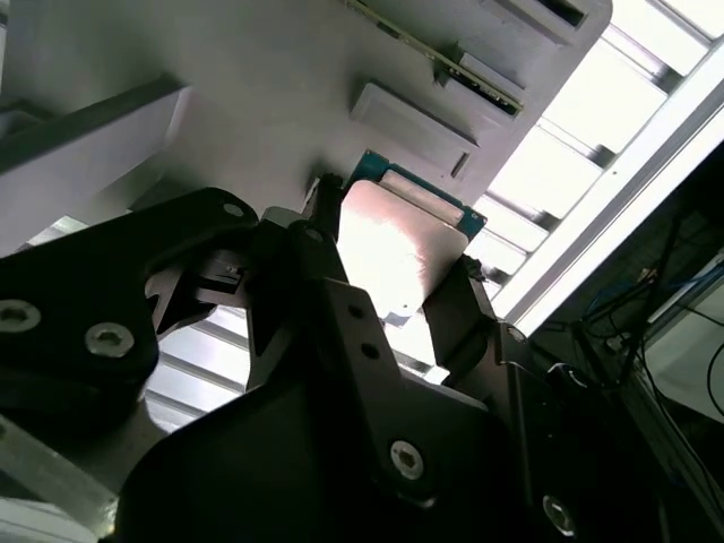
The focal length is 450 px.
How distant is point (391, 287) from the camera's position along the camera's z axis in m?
0.151

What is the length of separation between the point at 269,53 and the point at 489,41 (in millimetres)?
92

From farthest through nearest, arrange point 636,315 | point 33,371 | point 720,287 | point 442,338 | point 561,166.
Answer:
point 636,315
point 720,287
point 561,166
point 442,338
point 33,371

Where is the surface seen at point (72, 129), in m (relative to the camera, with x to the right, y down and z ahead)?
(-0.085, -0.041, 0.132)

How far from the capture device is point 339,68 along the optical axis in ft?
0.627

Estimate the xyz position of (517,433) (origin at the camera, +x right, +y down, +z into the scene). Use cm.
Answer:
(2.8, 2.9, 7.9)

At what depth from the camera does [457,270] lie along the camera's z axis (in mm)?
145

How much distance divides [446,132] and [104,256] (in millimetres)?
152

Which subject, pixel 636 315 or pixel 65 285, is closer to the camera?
pixel 65 285

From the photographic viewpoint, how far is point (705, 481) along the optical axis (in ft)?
3.015

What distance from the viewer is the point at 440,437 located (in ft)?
0.247

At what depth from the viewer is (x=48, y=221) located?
0.132m

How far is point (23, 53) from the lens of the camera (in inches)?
7.66

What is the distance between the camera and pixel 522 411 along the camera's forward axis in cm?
8.5

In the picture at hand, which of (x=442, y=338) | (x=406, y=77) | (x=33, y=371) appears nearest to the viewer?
(x=33, y=371)

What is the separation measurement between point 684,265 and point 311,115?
1262 mm

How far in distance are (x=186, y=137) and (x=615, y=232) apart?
0.725 feet

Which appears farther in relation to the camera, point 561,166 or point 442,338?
point 561,166

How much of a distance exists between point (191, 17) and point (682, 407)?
5.414 ft

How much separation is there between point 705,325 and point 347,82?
1290 mm

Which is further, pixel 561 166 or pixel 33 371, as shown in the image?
pixel 561 166

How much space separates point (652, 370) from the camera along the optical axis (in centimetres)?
120.5

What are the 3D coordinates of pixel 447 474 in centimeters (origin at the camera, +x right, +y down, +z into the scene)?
(1.3, 3.1, 6.7)
